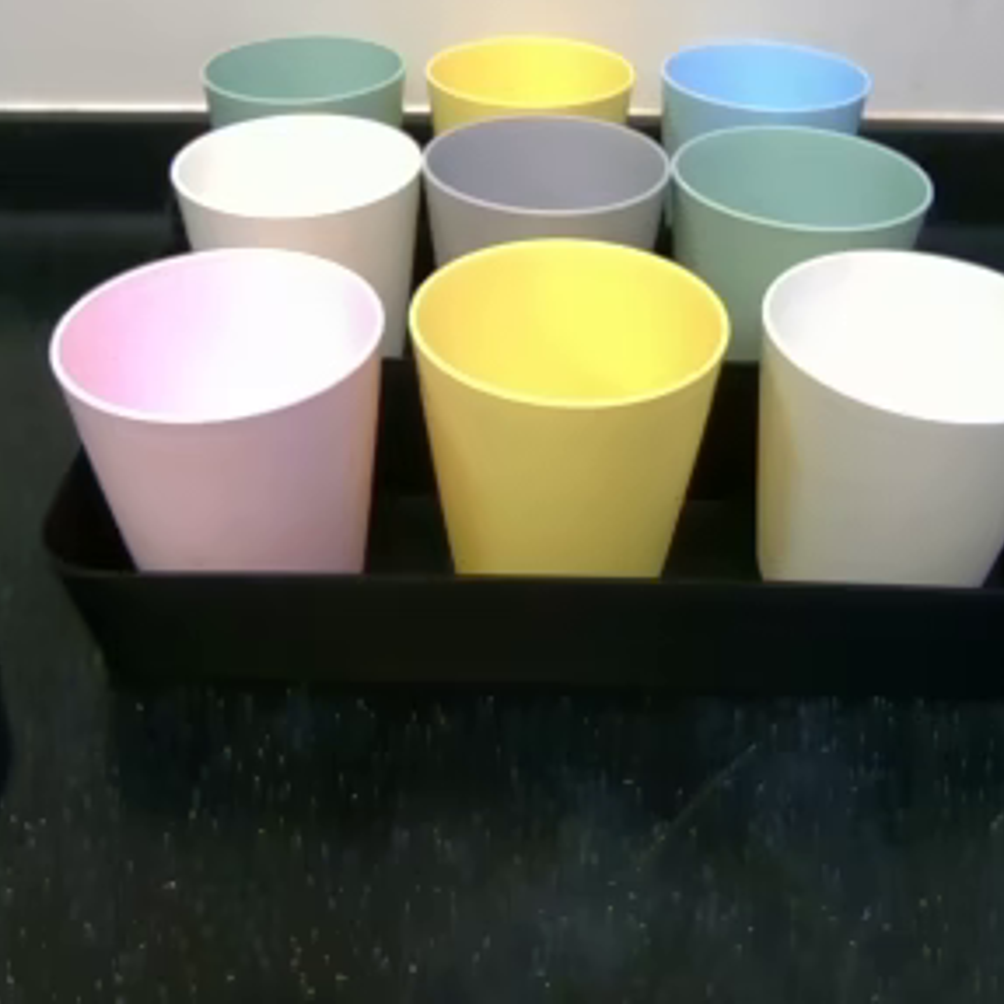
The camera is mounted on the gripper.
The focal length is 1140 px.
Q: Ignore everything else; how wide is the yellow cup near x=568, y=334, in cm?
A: Roughly 6.3 cm
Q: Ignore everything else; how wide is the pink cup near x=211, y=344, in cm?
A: Roughly 6.7 cm
